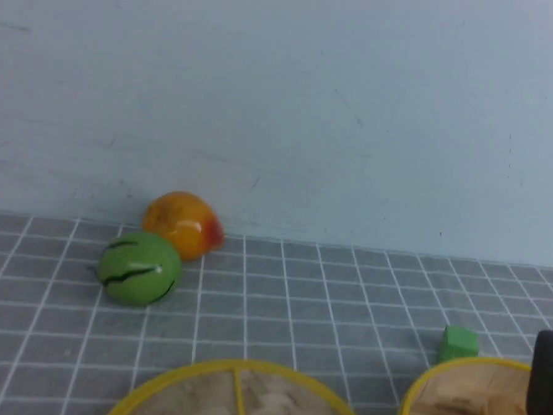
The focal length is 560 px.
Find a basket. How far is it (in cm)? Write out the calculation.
Pixel: (244, 403)
Opposite edges: (119, 402), (344, 402)
Span in pixels = 344 - 119 = 225 px
Real span ≈ 18.2 cm
Depth = focal length · real span / span in pixels = 560 · 18.2 / 225 = 45.3 cm
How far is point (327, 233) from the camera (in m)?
0.74
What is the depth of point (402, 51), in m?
0.62
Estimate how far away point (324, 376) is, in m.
0.54
